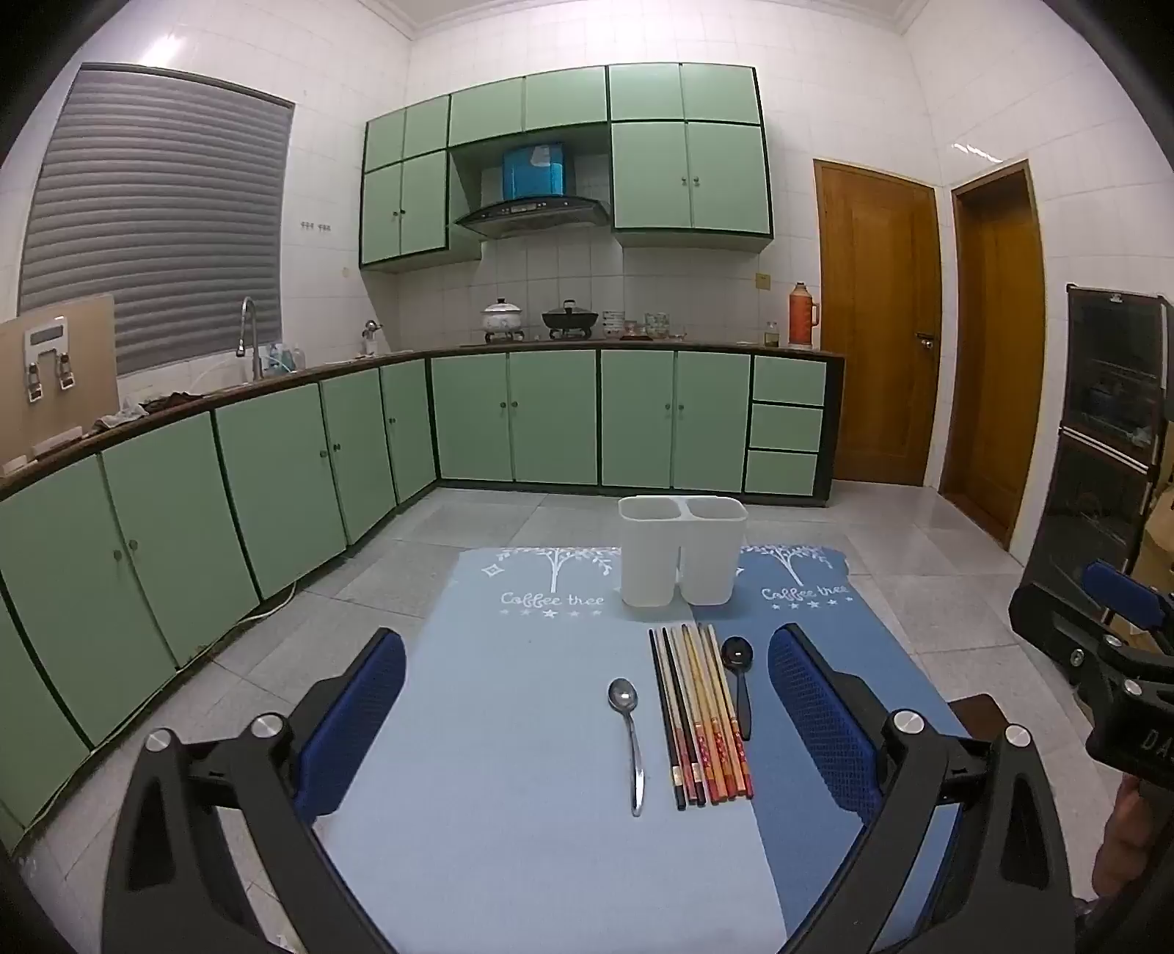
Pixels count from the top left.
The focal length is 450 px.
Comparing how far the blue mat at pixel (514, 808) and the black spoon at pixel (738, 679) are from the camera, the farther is the black spoon.
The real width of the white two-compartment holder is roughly 142 mm.
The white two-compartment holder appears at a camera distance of 525 mm.
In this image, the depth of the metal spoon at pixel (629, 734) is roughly 357 mm.
